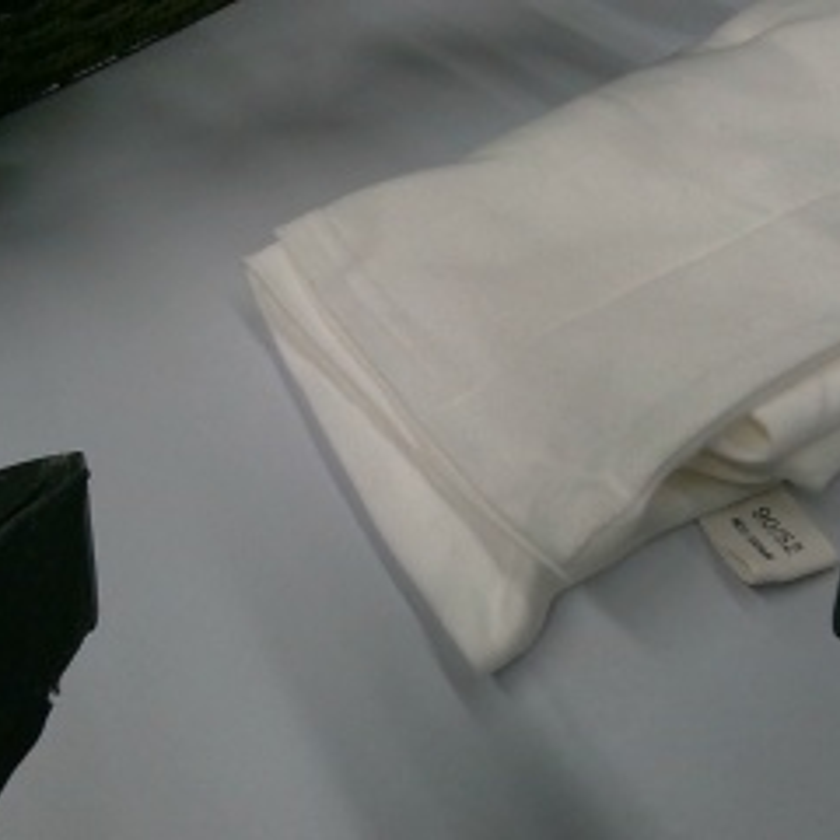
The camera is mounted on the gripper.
A gripper closing on the small tag needs an opening of about 2 cm.
The distance from the small tag seen at (x=768, y=537) to the cloth seen at (x=617, y=323) is 6 cm.
The depth of the cloth is 18 cm.
